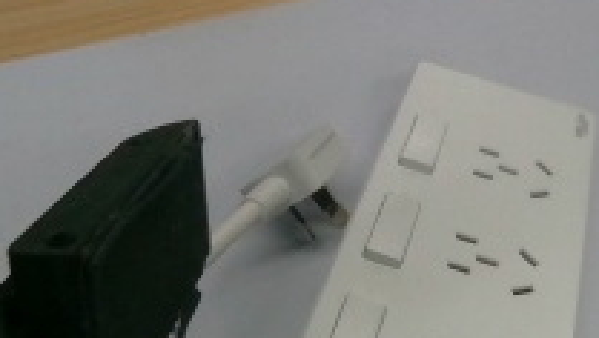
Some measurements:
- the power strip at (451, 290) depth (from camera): 21 centimetres
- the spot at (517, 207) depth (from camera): 23 centimetres
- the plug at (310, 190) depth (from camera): 23 centimetres
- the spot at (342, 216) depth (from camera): 25 centimetres
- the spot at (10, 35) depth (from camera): 35 centimetres
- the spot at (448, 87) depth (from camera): 27 centimetres
